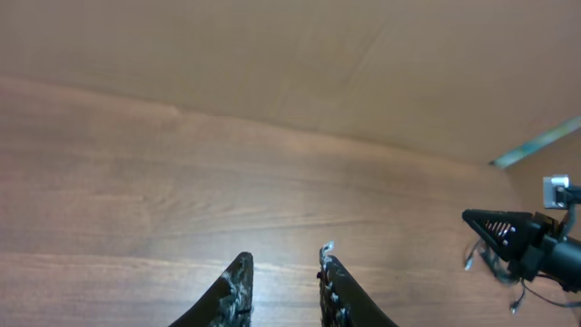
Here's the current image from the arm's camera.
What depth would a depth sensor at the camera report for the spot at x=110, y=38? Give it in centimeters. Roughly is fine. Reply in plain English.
It's roughly 58 cm from the lens.
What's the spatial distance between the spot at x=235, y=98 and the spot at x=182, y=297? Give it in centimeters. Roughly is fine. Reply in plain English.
45 cm or so.
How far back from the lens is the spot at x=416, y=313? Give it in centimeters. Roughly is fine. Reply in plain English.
Maybe 66 cm.
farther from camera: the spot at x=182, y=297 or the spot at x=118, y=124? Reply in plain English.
The spot at x=118, y=124 is the farther one.
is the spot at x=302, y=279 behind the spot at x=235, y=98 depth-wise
no
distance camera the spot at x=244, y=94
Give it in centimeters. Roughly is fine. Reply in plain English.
The spot at x=244, y=94 sits about 72 cm away.
